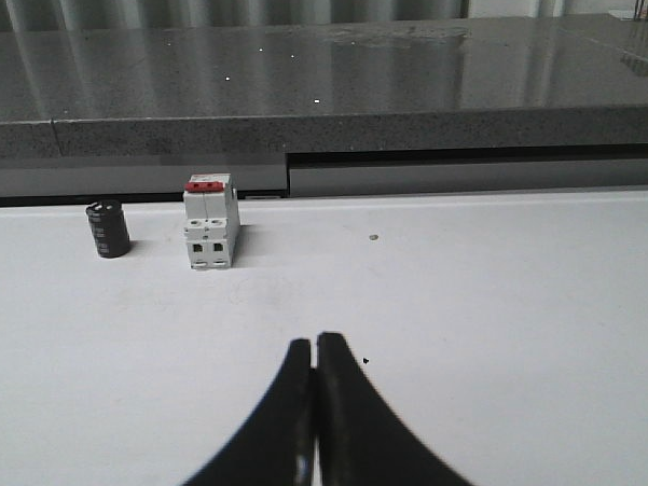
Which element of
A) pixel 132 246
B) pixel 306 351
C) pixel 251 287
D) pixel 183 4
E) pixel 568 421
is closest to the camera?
pixel 306 351

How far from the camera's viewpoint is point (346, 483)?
0.066 meters

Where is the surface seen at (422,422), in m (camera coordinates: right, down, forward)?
(0.058, 0.106, 0.318)

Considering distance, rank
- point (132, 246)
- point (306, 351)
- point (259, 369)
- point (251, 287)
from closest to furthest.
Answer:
point (306, 351), point (259, 369), point (251, 287), point (132, 246)

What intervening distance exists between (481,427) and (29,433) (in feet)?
0.872

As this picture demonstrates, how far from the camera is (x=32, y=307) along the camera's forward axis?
1.389 ft

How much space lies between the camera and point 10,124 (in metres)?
0.519

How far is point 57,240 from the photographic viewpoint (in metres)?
0.513

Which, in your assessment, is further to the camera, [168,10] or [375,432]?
[168,10]

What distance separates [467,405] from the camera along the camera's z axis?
1.078ft

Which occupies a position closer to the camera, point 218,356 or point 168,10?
point 218,356

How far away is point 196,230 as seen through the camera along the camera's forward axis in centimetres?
44.2

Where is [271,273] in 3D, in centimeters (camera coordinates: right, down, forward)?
(-4.6, 2.6, 45.7)

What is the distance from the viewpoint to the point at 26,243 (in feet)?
1.682

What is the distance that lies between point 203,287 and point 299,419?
373 mm

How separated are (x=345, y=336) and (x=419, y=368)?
0.058 m

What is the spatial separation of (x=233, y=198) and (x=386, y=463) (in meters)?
0.430

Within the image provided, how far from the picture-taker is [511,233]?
1.664 ft

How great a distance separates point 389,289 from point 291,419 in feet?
1.173

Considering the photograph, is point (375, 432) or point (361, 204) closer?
point (375, 432)

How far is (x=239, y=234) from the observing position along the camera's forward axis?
1.693ft

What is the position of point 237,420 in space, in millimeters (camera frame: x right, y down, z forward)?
(-52, 107, 322)

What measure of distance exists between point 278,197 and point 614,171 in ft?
1.181
